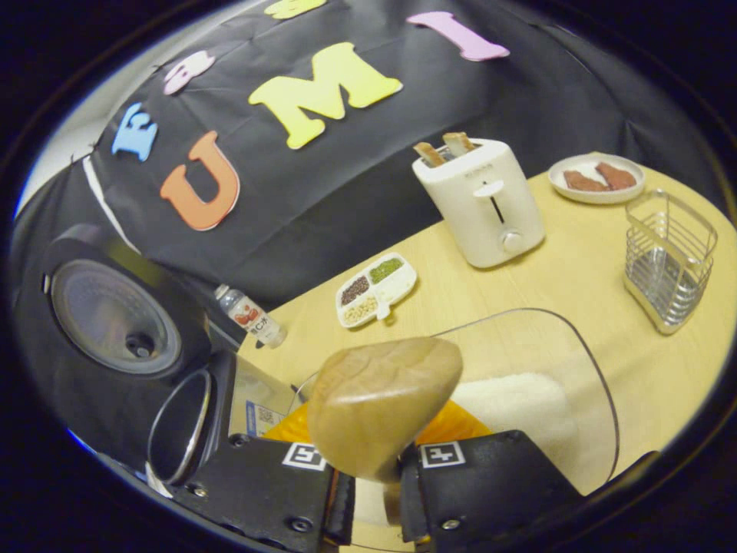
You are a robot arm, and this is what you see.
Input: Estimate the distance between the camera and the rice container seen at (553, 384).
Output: 5.7 inches
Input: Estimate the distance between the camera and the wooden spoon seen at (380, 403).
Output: 2.0 inches
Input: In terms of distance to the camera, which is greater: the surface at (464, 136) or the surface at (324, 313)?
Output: the surface at (324, 313)
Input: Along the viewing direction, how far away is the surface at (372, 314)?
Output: 15.3 inches
